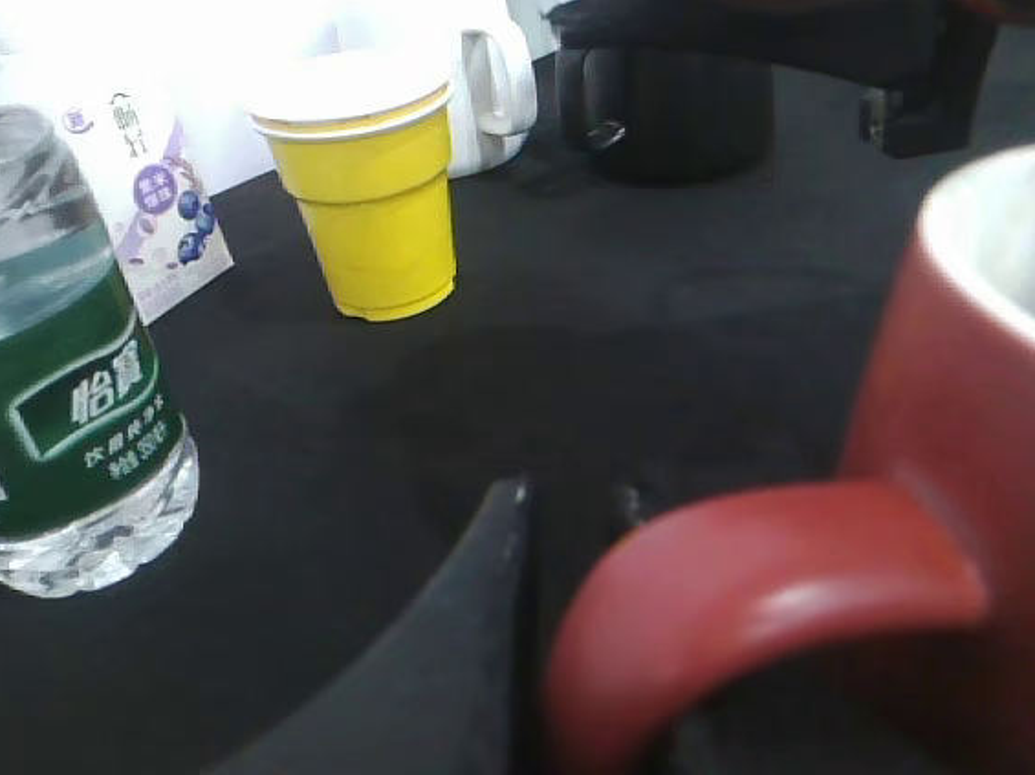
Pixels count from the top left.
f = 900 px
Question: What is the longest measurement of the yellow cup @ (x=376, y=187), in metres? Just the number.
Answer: 0.105

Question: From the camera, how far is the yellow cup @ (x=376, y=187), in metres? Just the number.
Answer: 0.303

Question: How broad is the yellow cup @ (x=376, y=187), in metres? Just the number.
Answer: 0.058

